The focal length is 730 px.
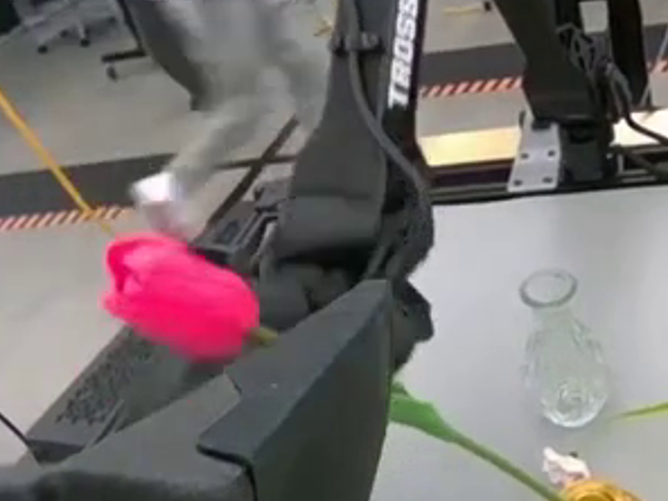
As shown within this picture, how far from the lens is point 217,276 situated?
0.793ft

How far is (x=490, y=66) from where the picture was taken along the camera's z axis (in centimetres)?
319.8

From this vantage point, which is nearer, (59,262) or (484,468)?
(484,468)

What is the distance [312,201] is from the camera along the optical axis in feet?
1.26

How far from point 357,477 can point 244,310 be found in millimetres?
160

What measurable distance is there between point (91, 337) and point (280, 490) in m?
2.58

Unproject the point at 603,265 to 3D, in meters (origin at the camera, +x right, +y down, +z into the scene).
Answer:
(0.235, 0.014, 0.611)

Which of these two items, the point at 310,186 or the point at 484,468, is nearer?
the point at 310,186

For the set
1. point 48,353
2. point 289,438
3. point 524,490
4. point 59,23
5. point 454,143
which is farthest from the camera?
point 59,23

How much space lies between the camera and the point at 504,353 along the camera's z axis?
574 millimetres

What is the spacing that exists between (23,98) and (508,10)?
4912 mm

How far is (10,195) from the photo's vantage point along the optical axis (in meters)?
3.73

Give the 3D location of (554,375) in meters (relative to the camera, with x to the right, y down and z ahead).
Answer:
(0.148, 0.085, 0.480)

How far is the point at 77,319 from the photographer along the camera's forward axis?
8.663 ft

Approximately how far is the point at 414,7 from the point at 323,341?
1.089 feet

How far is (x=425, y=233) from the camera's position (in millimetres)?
373

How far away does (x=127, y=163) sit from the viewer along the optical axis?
360.1 cm

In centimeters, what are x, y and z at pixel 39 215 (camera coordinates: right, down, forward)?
(-123.4, -16.0, 343.7)

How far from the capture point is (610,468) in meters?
0.46

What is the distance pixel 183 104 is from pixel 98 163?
22.21 inches

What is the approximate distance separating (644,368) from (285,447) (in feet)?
1.65

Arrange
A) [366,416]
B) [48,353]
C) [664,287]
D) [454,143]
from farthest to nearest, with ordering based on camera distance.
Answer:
[48,353] > [454,143] > [664,287] > [366,416]
